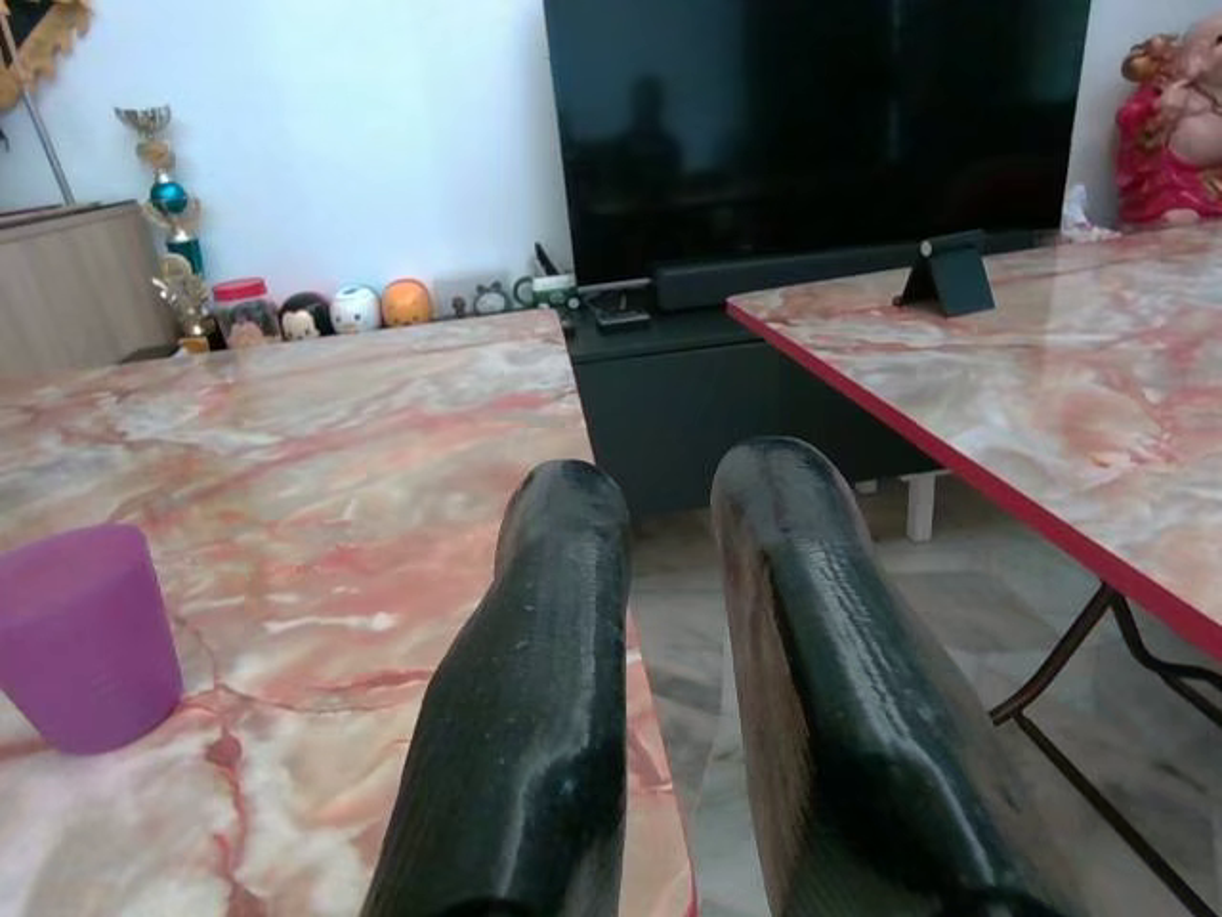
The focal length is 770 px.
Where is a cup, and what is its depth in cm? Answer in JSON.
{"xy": [83, 637], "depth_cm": 28.9}
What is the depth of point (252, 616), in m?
0.40
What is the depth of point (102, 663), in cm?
29.7
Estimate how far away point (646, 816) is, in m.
0.26
